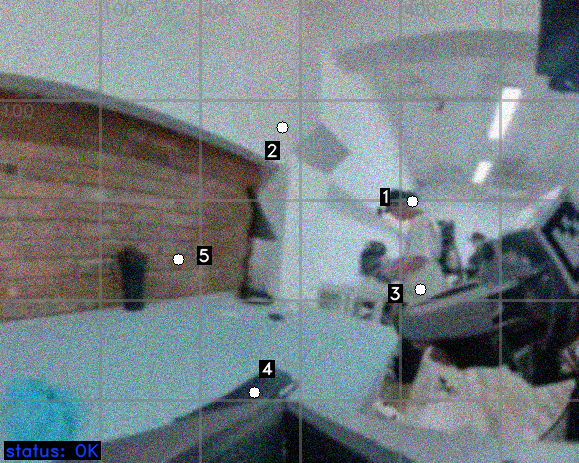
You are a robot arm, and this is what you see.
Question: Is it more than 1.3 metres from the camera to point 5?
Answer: No

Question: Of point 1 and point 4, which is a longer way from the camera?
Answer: Point 1

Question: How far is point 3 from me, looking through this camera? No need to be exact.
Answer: Approximately 1.5 metres

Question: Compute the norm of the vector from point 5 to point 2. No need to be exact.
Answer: Approximately 0.8 metres

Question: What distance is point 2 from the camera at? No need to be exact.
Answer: Approximately 1.2 metres

